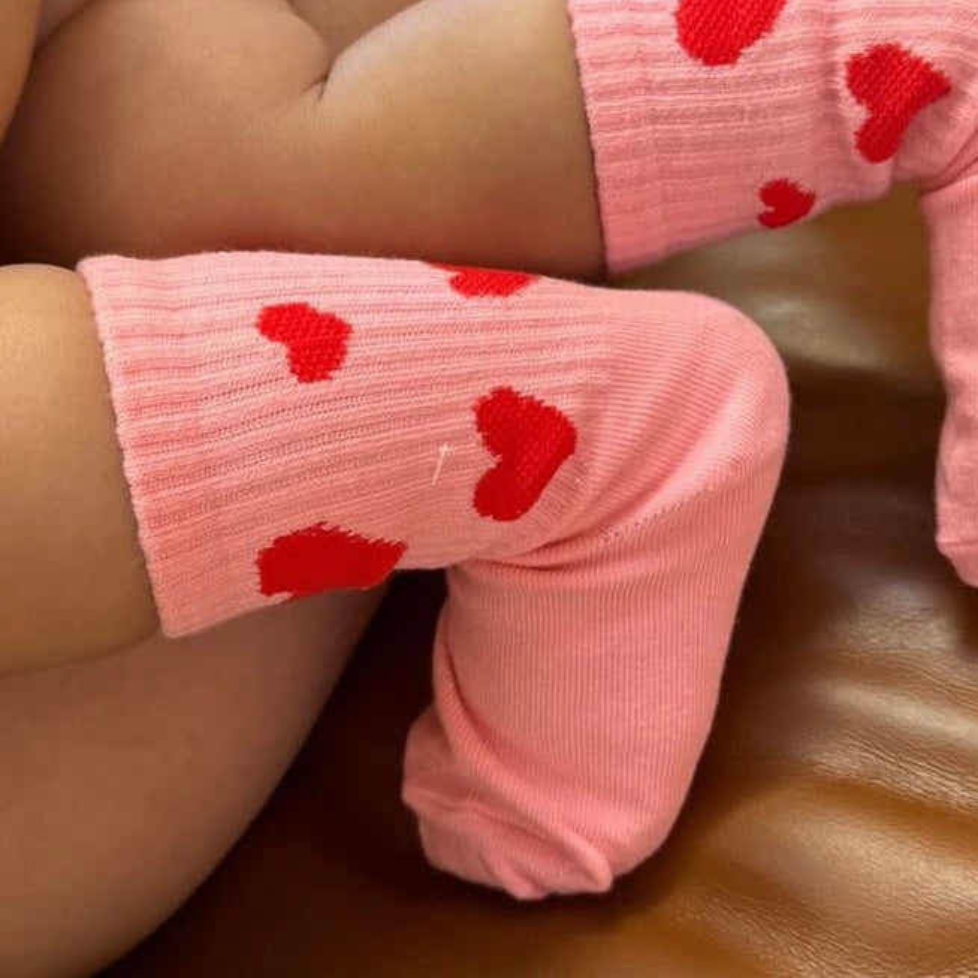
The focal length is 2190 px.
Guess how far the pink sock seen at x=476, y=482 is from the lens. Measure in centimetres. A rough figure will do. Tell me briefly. The depth of the pink sock seen at x=476, y=482 is 37 cm.
